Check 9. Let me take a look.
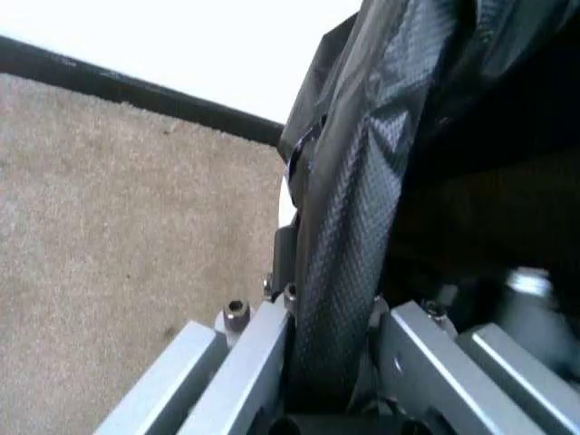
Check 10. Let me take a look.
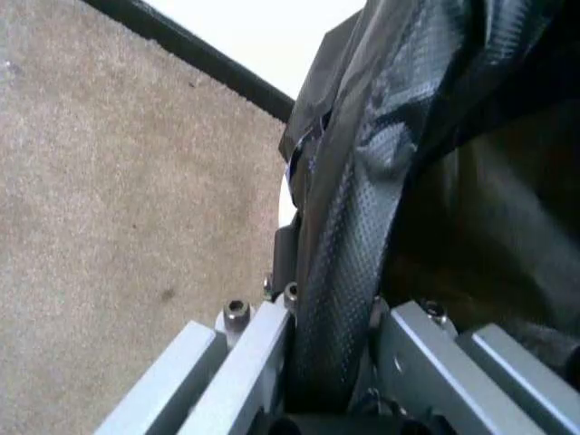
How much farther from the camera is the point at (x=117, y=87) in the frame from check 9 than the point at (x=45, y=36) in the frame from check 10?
9.3 cm
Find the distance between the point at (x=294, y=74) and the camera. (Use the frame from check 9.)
52.9 cm
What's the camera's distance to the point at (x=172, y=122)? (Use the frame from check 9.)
56.4 cm
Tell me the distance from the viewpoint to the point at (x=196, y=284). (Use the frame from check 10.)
45.7 cm
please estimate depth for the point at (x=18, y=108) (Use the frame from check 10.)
38.4 cm
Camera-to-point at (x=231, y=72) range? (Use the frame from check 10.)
53.6 cm
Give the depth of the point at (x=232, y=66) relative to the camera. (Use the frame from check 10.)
52.9 cm
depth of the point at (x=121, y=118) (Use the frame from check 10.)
44.9 cm
